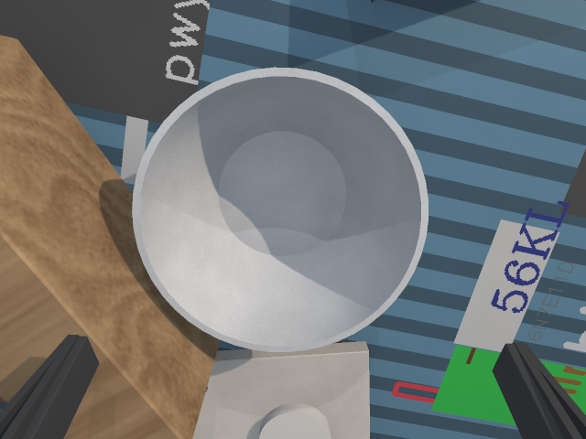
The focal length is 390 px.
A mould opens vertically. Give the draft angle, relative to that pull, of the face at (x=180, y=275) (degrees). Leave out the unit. 18
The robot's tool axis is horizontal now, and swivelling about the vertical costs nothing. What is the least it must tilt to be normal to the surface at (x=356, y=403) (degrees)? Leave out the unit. 90
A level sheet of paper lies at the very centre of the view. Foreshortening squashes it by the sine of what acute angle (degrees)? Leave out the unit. 74
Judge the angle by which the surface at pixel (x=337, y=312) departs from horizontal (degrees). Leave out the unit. 72
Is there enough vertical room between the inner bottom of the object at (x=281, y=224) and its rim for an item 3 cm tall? Yes
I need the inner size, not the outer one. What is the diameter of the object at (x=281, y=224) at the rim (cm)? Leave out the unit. 11
